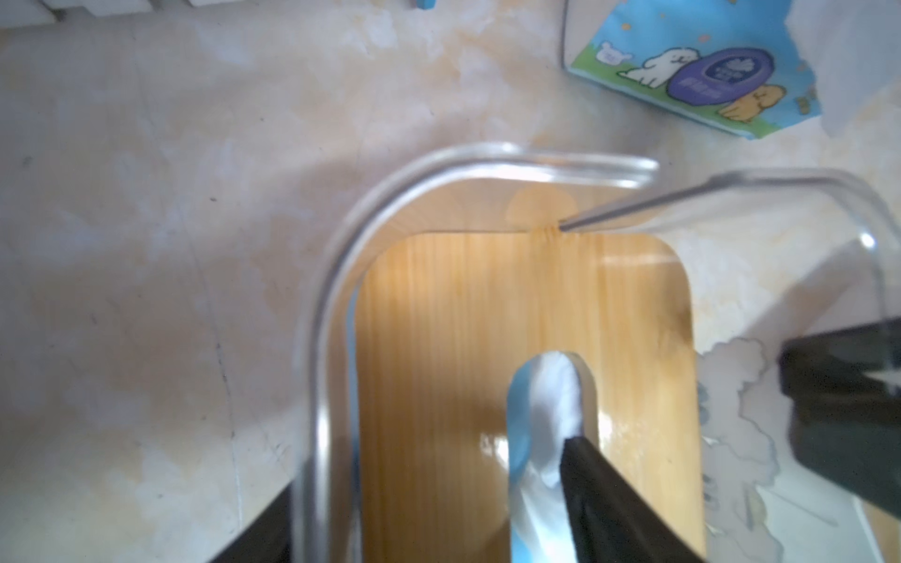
end effector approach distance the slotted bamboo board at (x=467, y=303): 1.0 cm.
tool-frame up/down offset to the slotted bamboo board: 4.5 cm up.
